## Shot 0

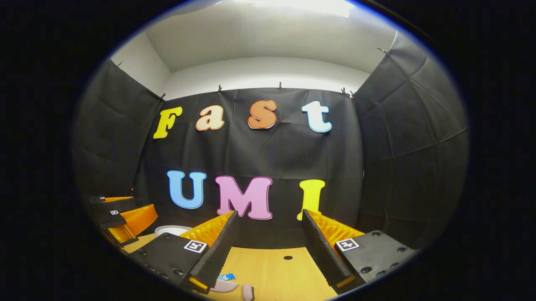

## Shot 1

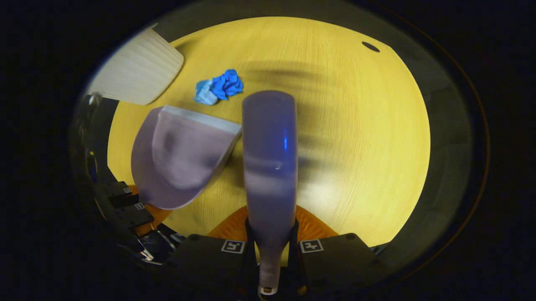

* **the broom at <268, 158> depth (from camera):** 7.8 cm
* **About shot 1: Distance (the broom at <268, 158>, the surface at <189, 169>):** 18.4 cm
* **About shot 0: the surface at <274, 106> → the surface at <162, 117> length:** 133.0 cm
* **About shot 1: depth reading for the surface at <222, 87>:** 16.4 cm
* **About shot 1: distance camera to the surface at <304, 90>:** 16.9 cm
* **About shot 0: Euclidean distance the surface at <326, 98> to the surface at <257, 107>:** 70.1 cm
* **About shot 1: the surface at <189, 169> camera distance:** 20.0 cm
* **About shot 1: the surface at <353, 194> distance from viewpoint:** 15.8 cm
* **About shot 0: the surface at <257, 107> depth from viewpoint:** 106.1 cm
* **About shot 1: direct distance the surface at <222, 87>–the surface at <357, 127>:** 20.3 cm
